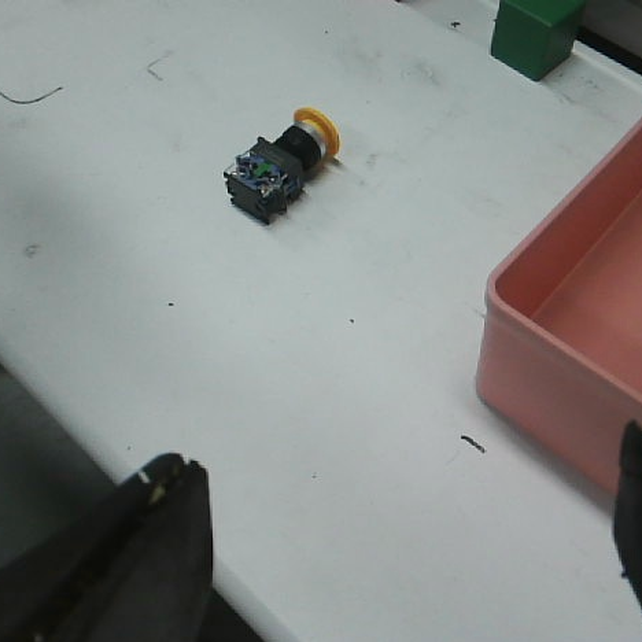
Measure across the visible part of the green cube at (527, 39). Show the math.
Physical size ≈ 6.2 cm
Opposite edges: (493, 39), (574, 39)
Size in the image = 574 − 493 = 81 px
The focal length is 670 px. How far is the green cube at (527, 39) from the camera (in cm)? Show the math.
Distance = focal length × physical size ÷ size in the image = 670 × 6.2 ÷ 81 = 51.3 cm
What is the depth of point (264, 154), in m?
0.432
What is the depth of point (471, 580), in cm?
32.9
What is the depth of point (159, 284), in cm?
40.8
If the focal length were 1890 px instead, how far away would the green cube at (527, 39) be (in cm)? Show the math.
Distance = focal length × physical size ÷ size in the image = 1890 × 6.2 ÷ 81 = 144.7 cm
